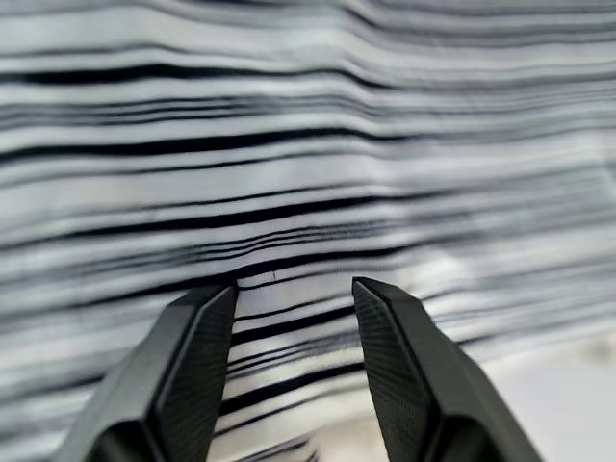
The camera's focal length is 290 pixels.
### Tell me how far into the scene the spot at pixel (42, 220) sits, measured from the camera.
Depth: 0.086 metres.

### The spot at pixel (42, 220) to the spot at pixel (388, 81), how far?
About 0.129 metres apart.

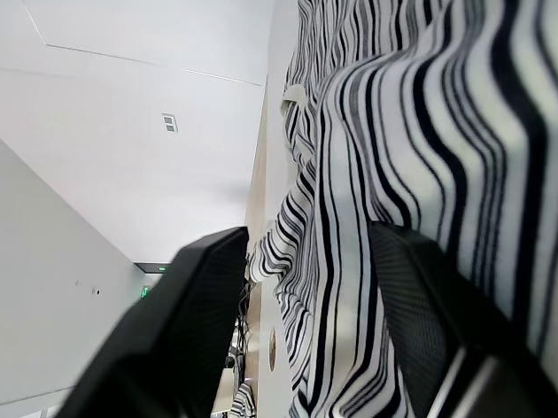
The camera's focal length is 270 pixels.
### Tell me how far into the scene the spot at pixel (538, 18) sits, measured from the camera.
Depth: 0.065 metres.

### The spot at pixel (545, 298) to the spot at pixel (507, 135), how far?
About 0.042 metres apart.

